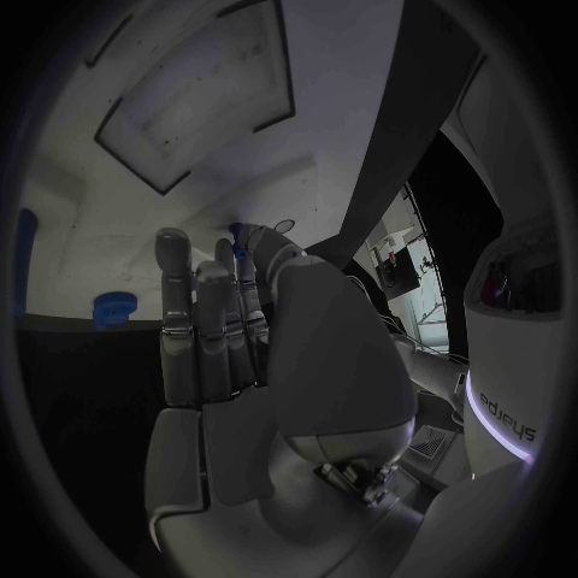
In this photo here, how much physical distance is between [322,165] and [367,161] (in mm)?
49

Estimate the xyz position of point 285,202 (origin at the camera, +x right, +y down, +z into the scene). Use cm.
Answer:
(0.1, -5.6, 12.5)

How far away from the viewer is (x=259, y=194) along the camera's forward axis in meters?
0.106

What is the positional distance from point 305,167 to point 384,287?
5.699ft

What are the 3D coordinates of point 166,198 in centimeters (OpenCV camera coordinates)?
(-7.2, -4.4, 7.8)

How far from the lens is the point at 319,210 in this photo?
0.163 metres

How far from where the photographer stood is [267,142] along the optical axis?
0.075m

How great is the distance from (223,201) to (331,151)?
0.080 m

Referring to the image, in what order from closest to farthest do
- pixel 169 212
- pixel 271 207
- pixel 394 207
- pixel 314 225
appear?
pixel 169 212, pixel 271 207, pixel 314 225, pixel 394 207

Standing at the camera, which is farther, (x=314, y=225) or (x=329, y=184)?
(x=314, y=225)

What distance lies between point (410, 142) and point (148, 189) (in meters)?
0.206

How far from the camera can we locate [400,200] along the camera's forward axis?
1.302 meters

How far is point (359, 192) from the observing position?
15.6 centimetres

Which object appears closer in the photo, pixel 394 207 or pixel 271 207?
pixel 271 207

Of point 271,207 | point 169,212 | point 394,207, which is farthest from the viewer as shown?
point 394,207

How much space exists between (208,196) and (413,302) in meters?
4.020

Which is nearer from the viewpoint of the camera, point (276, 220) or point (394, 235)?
point (276, 220)

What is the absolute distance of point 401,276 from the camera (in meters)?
1.345

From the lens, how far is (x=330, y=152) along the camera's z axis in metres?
0.095

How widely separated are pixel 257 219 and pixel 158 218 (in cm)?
7.8

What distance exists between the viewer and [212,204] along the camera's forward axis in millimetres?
99

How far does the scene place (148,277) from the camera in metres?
0.136

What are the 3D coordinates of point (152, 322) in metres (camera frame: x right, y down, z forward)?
(-0.288, 0.058, 0.281)
